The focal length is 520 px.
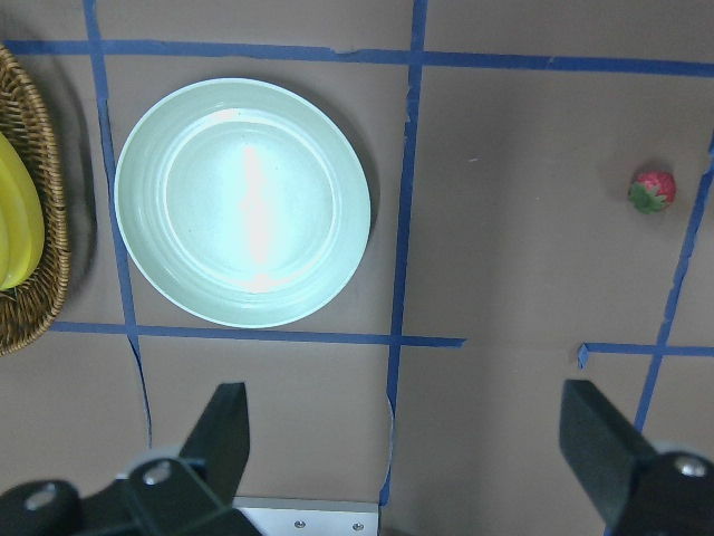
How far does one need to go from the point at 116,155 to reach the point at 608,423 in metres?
0.409

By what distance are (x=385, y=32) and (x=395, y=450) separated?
1.235 feet

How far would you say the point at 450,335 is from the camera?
1.532 feet

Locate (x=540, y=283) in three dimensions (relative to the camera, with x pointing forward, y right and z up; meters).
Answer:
(0.448, 0.150, -0.014)

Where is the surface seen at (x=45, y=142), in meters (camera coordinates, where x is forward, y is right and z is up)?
(0.378, -0.233, 0.090)

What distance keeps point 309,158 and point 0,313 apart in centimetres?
30.2

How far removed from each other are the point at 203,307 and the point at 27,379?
206 mm

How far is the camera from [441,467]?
521mm

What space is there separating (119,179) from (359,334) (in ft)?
0.765

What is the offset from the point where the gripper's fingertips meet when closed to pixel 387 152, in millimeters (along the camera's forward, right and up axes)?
(251, 6, 128)

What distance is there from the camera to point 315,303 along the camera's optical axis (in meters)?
0.432

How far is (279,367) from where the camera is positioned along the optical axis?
481mm

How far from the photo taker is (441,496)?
0.534 meters

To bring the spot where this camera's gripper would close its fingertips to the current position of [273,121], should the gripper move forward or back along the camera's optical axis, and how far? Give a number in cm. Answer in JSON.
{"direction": "forward", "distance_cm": 23.2}

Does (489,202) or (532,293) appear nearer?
(489,202)

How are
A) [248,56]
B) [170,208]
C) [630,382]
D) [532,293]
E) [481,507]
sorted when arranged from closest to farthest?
[248,56] → [170,208] → [532,293] → [630,382] → [481,507]

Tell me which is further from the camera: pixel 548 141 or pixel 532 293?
pixel 532 293

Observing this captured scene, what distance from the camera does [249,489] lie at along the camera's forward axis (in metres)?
0.534

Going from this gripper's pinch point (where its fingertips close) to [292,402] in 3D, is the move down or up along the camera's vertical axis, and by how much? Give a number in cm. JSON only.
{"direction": "down", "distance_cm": 9.0}

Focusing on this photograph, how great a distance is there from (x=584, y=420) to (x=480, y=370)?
1.177ft

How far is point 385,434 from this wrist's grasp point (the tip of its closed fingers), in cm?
37.0

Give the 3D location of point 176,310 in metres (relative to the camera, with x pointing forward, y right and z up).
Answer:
(0.461, -0.167, -0.039)

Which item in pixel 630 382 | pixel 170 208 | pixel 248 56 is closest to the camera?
pixel 248 56

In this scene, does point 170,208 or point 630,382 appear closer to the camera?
point 170,208

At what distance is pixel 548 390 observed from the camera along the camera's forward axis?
0.487 meters

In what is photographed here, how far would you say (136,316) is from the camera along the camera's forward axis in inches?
18.28

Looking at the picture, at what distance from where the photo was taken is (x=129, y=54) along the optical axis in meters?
0.387
